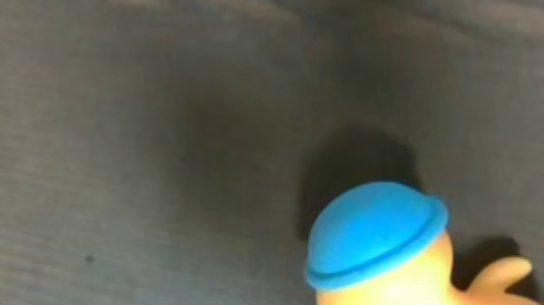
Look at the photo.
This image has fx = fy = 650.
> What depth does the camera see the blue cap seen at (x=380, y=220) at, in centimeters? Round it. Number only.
21
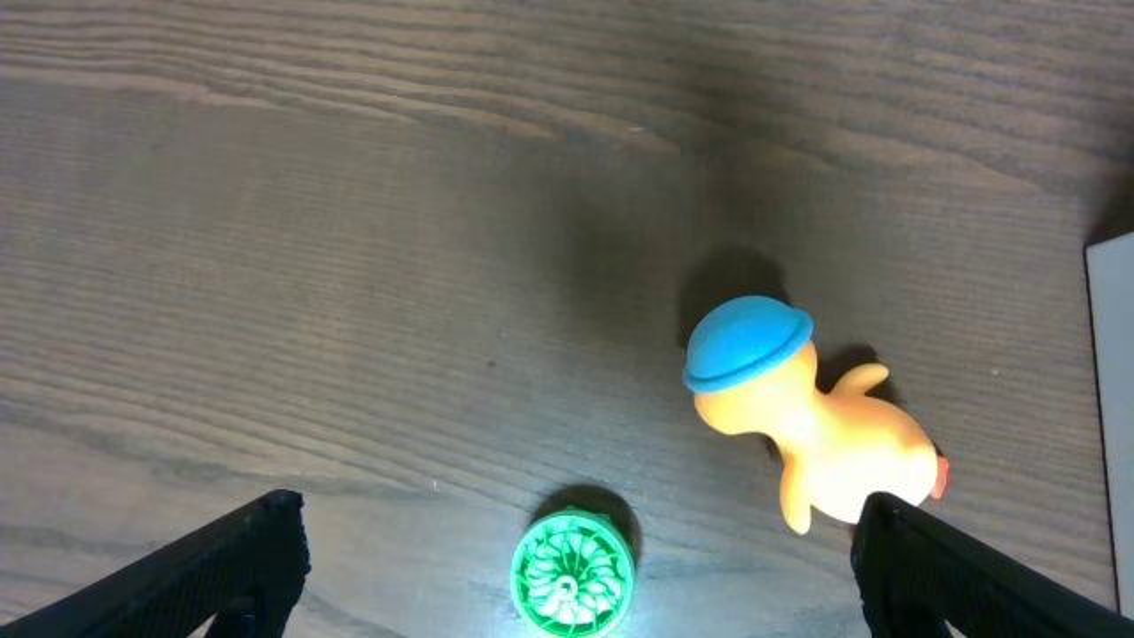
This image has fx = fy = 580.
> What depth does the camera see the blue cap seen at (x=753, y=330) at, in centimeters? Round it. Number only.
21
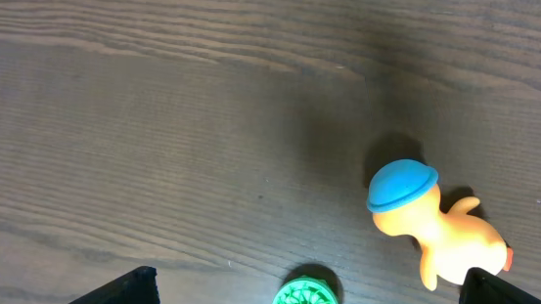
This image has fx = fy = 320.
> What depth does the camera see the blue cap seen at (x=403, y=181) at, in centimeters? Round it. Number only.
21
